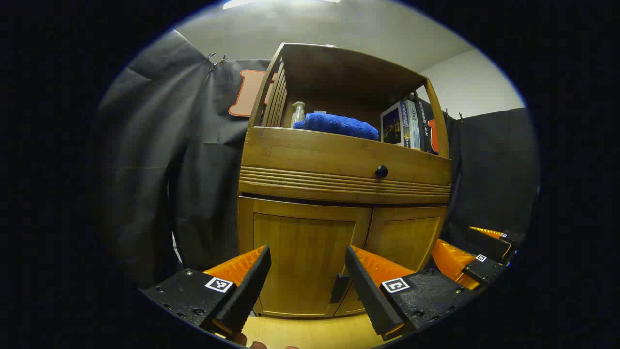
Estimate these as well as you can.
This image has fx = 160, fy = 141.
[request] Distance between the round black knob located at (x=381, y=171) and the pump bottle located at (x=298, y=113) please
Use centimeters. A rough figure will do. Just the number.
[reply] 39
[request] How far from the camera would you say point (x=283, y=247) is, in centimeters? A rough figure will do. Just the number.
[reply] 29
[request] Checking: how far is the pump bottle located at (x=298, y=113) from my camera right now, in centimeters? A rough figure will do. Just the number.
[reply] 52
